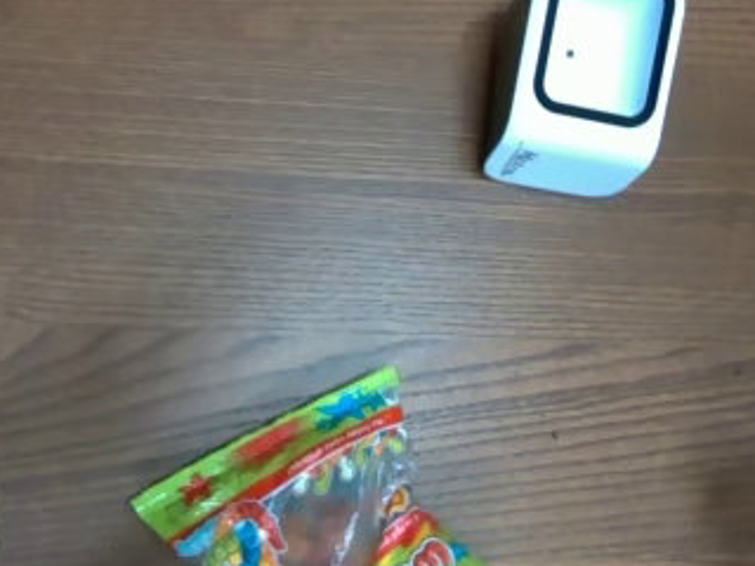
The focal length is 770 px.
Question: Give me the side offset to the white barcode scanner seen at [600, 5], measured from the fingertips. Round it. Spell it out.
Answer: Right twelve centimetres

Question: Wrist camera view: which way, up or down, to aim the gripper at the Haribo bag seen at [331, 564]?
Answer: Down

Question: Which side would I find the Haribo bag on relative to my fingers, left or right?
Answer: Left

Question: Ignoring left-right and up-down, how far ahead of the fingers along the gripper's axis is the Haribo bag? Round it. Spell it out.
Answer: Eighteen centimetres

